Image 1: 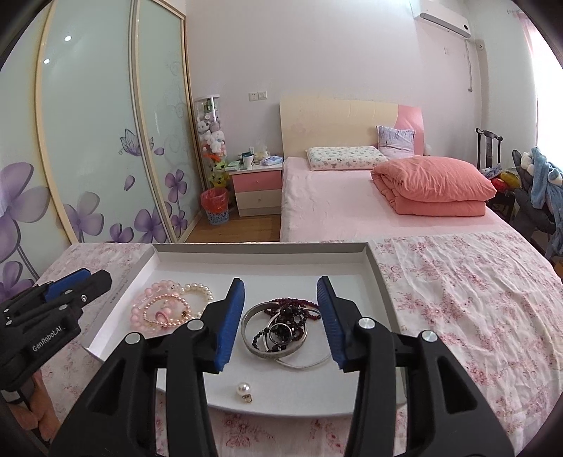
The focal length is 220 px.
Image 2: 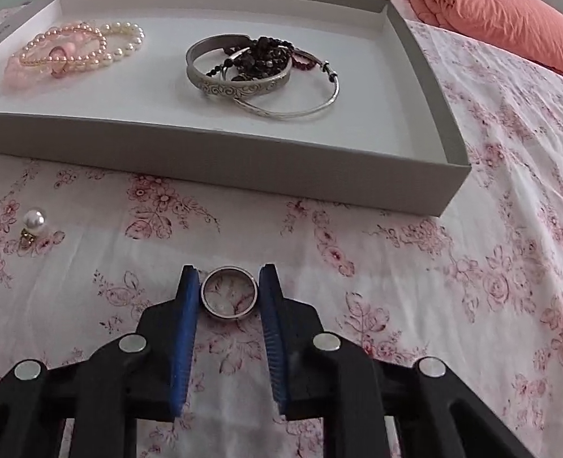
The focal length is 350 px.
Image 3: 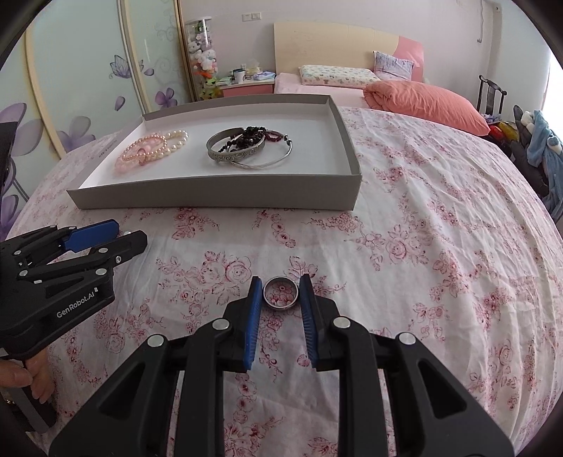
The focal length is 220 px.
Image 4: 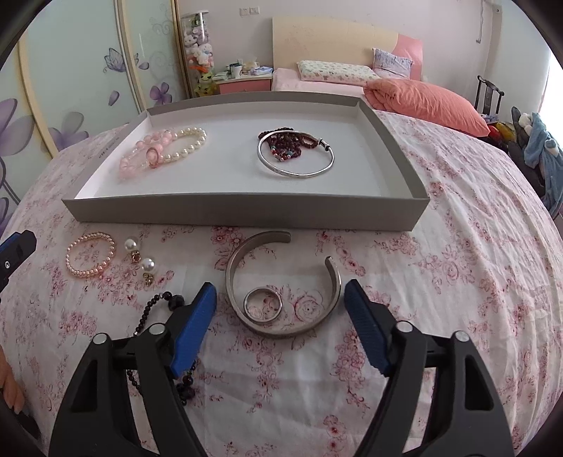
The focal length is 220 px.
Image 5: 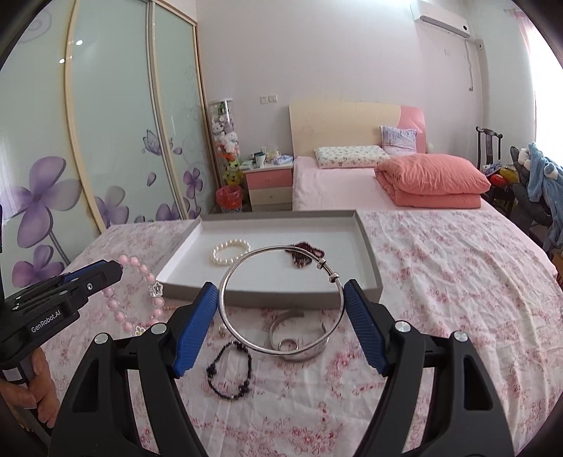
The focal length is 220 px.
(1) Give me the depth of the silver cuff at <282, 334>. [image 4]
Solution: The silver cuff at <282, 334> sits 0.102 m from the camera.
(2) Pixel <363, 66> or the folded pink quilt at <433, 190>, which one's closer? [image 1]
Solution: Looking at the folded pink quilt at <433, 190> and pixel <363, 66>, the camera sits closer to the folded pink quilt at <433, 190>.
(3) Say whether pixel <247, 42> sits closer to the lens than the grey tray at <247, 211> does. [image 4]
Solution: no
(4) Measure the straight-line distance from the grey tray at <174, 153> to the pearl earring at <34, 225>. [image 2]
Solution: A string stretched from the grey tray at <174, 153> to the pearl earring at <34, 225> would measure 0.070 m.
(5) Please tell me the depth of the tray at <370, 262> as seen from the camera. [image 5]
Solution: The camera sees the tray at <370, 262> at a depth of 0.284 m.
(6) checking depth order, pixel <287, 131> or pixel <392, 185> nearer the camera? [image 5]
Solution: Between pixel <287, 131> and pixel <392, 185>, the one closer to the camera is pixel <392, 185>.
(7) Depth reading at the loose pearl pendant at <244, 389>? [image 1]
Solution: The z-distance from the camera to the loose pearl pendant at <244, 389> is 0.146 m.
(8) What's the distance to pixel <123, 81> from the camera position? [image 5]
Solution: By my estimate, pixel <123, 81> is 0.835 m from the camera.
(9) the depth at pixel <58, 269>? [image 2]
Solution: Pixel <58, 269> appears at a camera distance of 0.122 m.
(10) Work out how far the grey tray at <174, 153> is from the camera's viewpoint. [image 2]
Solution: The range from the camera to the grey tray at <174, 153> is 0.136 m.
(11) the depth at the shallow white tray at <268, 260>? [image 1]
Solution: The distance between the camera and the shallow white tray at <268, 260> comes out to 0.292 m.
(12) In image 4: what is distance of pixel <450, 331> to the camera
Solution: Pixel <450, 331> sits 0.096 m from the camera.
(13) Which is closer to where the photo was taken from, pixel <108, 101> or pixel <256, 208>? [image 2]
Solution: Between pixel <108, 101> and pixel <256, 208>, the one more in the foreground is pixel <256, 208>.
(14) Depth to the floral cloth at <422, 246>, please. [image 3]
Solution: From where the picture was taken, the floral cloth at <422, 246> is about 0.140 m away.
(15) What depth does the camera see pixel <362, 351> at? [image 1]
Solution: The distance from the camera to pixel <362, 351> is 0.063 m.
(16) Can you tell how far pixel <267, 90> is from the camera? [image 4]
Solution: The range from the camera to pixel <267, 90> is 1.537 m.
